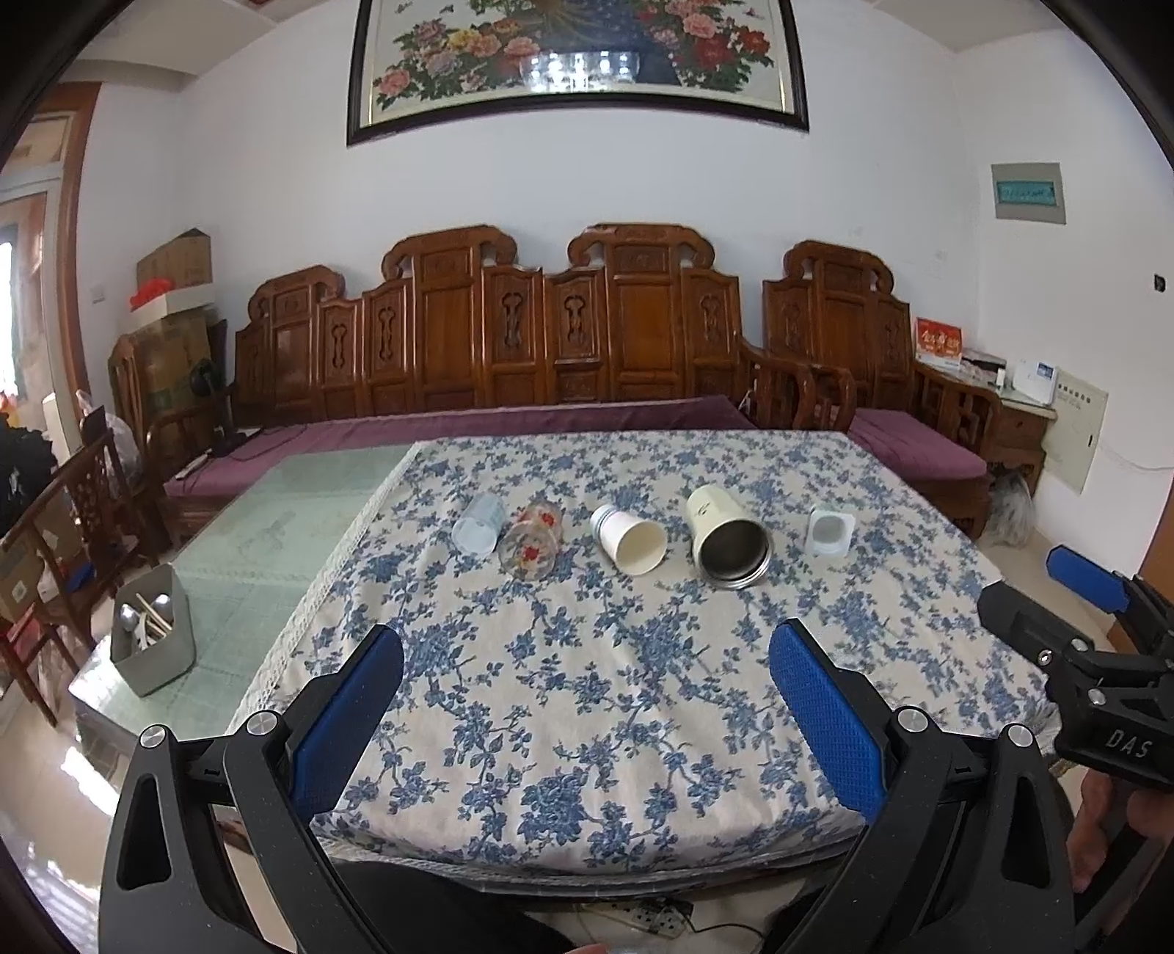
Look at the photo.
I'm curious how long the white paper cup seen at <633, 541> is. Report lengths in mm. It measures roughly 94 millimetres.
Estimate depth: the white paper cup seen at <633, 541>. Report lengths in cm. 51.3 centimetres, roughly.
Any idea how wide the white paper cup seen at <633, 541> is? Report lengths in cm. roughly 6.0 centimetres
